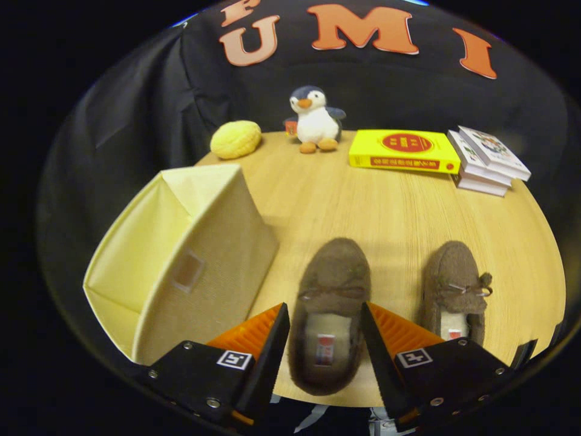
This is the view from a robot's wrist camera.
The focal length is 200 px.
Looking through the camera, the yellow book at (403, 150) is about 37 centimetres away.
Seen from the camera, the point at (325, 166) lies at a depth of 47 centimetres.
The point at (280, 336) lies at a distance from the cream fabric storage box at (215, 242) of about 12 centimetres.
Weighing the round pale wooden table at (390, 212) against the cream fabric storage box at (215, 242) for camera distance, the nearer is the cream fabric storage box.
The camera is separated from the plush penguin at (315, 119) by 47 centimetres.
